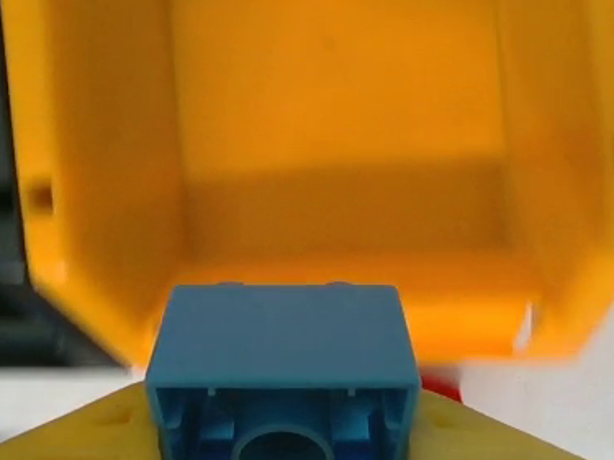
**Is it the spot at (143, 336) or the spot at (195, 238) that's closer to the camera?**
The spot at (143, 336)

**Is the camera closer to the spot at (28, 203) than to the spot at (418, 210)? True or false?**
True

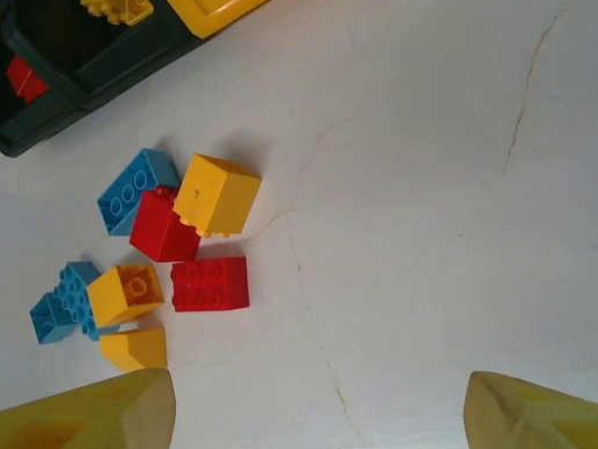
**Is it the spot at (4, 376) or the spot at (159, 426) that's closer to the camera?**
The spot at (159, 426)

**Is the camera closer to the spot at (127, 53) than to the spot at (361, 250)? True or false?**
False

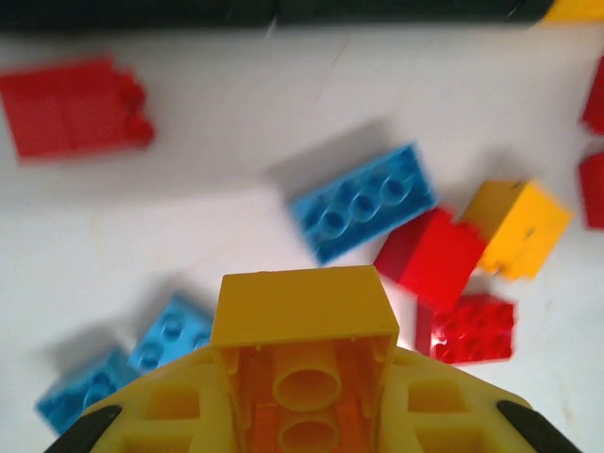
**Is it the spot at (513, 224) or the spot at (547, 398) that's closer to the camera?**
The spot at (513, 224)

